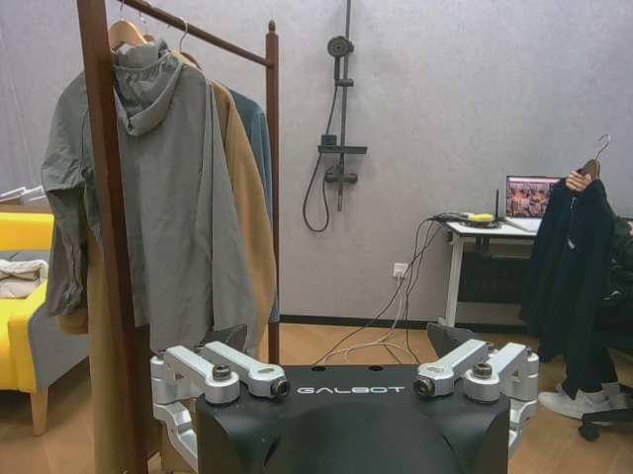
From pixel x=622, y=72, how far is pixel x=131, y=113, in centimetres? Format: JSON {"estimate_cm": 221.0}
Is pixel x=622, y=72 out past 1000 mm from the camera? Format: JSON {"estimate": true}
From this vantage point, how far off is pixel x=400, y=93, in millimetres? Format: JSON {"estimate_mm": 1903}
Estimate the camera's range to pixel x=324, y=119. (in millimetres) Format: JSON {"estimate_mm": 1963}
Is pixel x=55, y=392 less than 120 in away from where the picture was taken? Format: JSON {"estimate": true}
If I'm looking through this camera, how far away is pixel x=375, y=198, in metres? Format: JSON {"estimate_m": 2.025}
